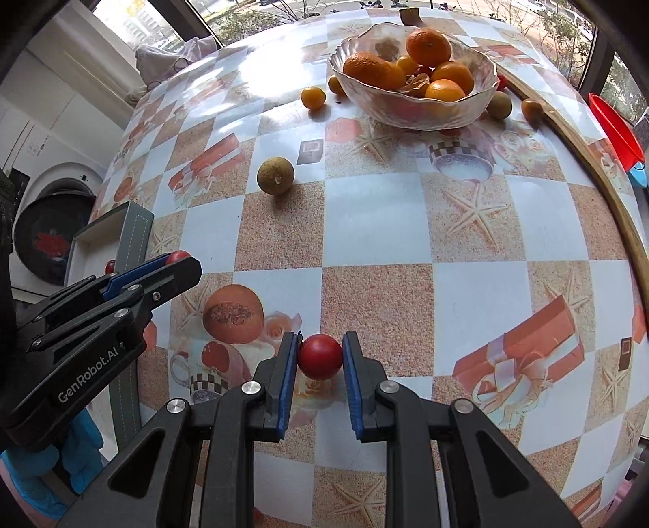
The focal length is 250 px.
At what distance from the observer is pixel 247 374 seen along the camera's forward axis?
0.500ft

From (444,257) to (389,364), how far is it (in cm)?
6.9

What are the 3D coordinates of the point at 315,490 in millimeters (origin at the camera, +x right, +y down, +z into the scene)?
(-2, 141, 121)

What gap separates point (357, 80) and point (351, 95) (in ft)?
0.05

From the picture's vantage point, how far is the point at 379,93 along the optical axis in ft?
0.38

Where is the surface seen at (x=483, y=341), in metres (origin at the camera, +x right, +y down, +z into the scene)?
(0.094, 0.036, 0.115)

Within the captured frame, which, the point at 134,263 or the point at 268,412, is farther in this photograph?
the point at 134,263

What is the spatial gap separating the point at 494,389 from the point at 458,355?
1.32 inches

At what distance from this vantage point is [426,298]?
131 millimetres

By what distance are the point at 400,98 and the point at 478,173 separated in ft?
0.24

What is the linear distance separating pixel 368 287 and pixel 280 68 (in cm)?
28.9

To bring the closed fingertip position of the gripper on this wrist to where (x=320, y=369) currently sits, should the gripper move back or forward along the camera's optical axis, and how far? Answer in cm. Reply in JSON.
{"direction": "back", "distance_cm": 2.2}

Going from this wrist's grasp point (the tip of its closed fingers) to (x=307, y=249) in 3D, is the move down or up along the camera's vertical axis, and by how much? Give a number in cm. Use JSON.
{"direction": "up", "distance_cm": 5.5}

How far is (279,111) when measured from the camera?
7.92 inches

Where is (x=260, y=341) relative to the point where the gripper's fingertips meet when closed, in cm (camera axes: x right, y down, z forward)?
(-3.9, 0.5, 2.6)

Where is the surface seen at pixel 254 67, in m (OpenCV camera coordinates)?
(-0.089, -0.292, 0.246)

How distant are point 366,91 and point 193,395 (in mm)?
247

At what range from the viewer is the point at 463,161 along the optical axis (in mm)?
140

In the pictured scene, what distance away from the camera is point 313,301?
0.494 ft

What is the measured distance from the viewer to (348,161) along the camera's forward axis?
0.543 ft

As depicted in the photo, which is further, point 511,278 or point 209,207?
point 209,207

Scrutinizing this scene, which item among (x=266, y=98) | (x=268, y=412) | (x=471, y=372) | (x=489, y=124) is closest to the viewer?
(x=268, y=412)

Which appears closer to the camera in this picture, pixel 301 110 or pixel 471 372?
pixel 471 372

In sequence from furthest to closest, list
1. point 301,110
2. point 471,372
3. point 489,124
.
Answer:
point 301,110, point 489,124, point 471,372

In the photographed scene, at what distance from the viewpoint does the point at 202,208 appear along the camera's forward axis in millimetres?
199

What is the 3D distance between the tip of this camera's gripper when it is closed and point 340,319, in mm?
22

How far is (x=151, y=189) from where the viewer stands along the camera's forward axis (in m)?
0.24
